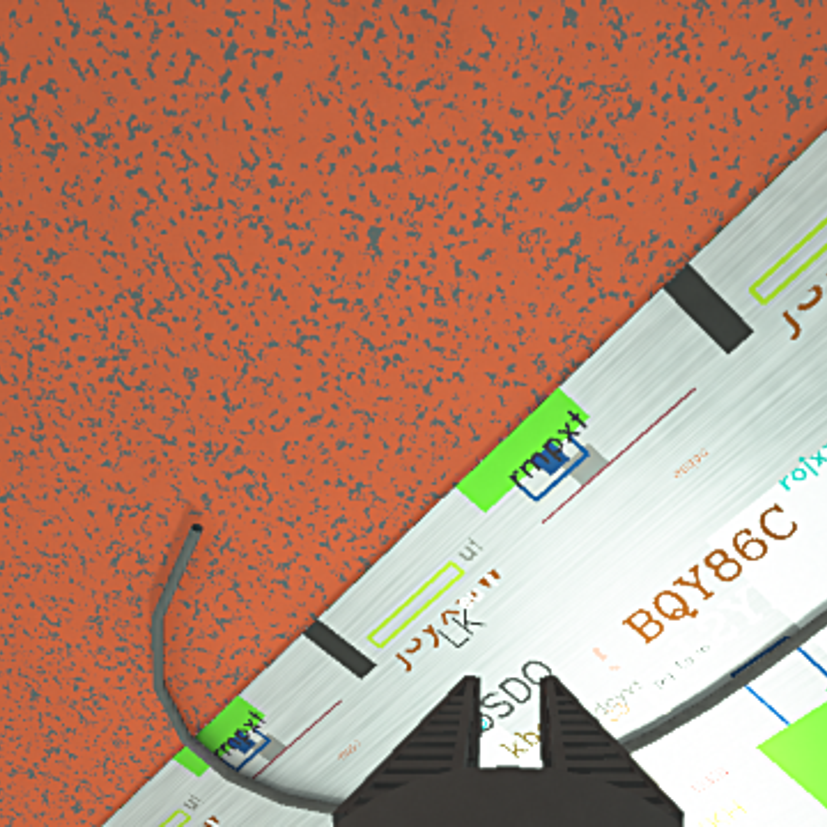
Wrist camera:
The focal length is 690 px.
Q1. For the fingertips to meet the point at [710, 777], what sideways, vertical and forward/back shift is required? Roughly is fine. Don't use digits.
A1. Nine centimetres to the right, eleven centimetres down, eleven centimetres forward.

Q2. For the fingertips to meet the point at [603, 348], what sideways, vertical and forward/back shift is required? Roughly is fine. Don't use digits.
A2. Three centimetres to the right, eight centimetres up, nine centimetres forward.

